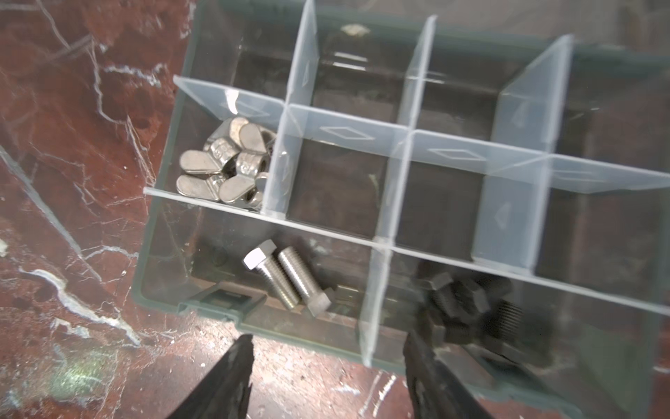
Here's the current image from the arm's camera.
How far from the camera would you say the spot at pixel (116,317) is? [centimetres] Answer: 19.7 cm
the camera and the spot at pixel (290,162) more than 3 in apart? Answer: yes
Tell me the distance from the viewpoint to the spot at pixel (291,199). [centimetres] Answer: 19.0 cm
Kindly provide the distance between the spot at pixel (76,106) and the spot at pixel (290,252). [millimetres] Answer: 232 mm
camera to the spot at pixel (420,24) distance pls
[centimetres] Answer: 14.5 cm
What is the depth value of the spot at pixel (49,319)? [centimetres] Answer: 20.1 cm
